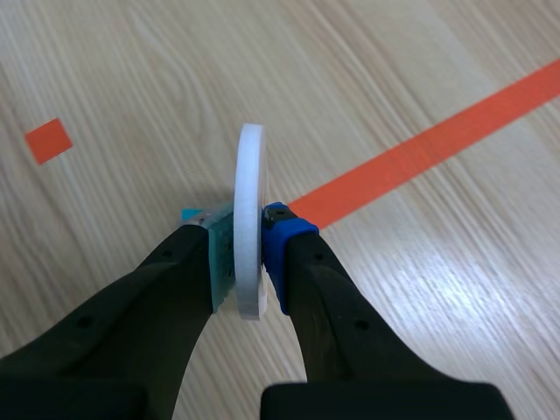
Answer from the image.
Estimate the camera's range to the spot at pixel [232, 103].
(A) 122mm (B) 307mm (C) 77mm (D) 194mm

(D)

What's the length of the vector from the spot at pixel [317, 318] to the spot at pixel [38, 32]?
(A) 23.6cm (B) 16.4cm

(A)

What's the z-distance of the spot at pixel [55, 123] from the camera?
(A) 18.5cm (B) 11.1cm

(A)

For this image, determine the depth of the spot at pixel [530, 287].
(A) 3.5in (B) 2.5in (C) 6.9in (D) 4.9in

(C)

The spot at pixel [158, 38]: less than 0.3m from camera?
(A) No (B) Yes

(B)

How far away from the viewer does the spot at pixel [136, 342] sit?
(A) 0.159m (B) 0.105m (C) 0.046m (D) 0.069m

(D)

